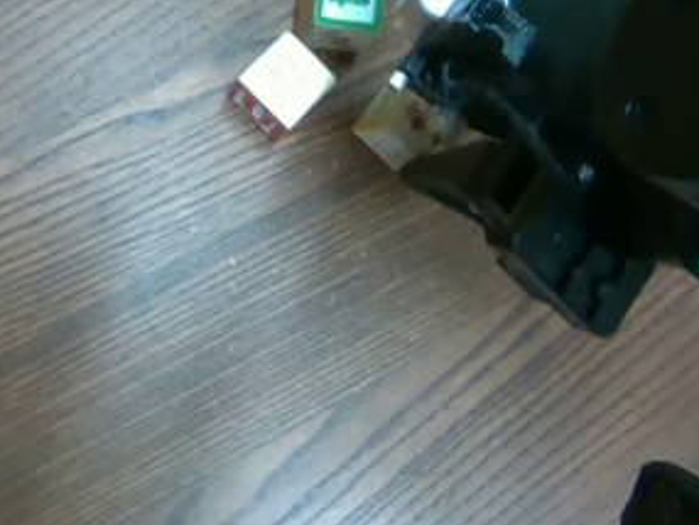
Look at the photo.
- Need depth of pixel [261, 518] from the camera. A rough figure will do.
- It's 14 inches away.
- Please report the distance between the lens and pixel [229, 13]. A rough figure will do.
- Its depth is about 14 inches.
- Is the separation between pixel [133, 494] and the camera under 30 inches? Return a boolean.
- True
- From where this photo was taken, how far away is pixel [464, 344]? A rough figure will do.
- It's roughly 15 inches from the lens.
- What's the depth to pixel [315, 55]? A rough figure will do.
- I'd estimate 14 inches.
- Work out how far pixel [261, 518] is from pixel [158, 84]. A rough figure will do.
- Somewhere around 8 inches.
- Checking: how far is pixel [158, 84] from my camera right now? A rough figure will do.
- That's 13 inches.
